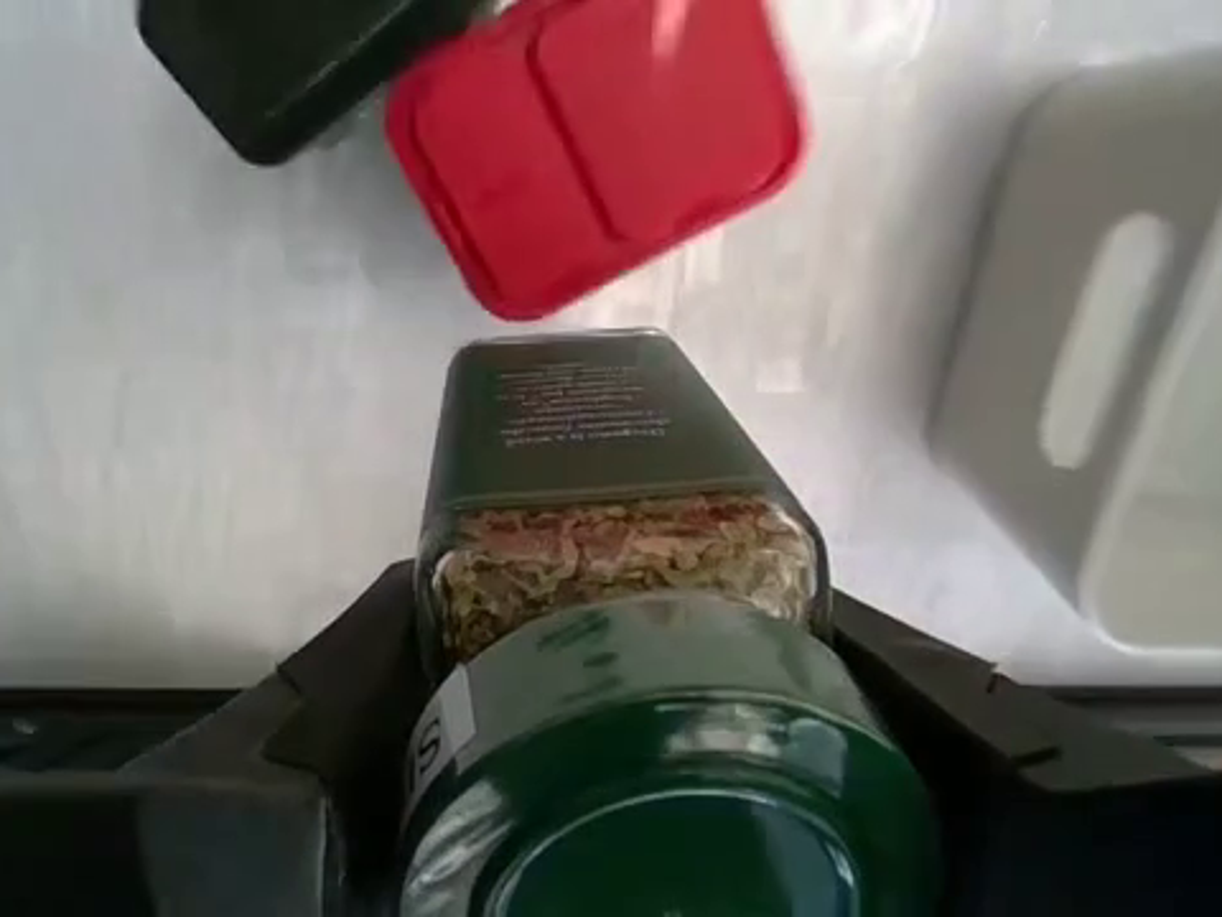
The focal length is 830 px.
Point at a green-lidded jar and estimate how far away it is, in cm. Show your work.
Position in the image: (660, 775)
Edges: (408, 755), (902, 755)
Size in pixels = 902 − 408 = 494 px
True size ≈ 3.9 cm
Depth = focal length × true size ÷ size in pixels = 830 × 3.9 ÷ 494 = 6.6 cm
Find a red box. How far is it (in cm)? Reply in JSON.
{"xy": [599, 126], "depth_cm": 13.1}
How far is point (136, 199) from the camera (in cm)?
20.2
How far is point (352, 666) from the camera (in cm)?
7.6
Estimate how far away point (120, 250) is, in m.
0.206
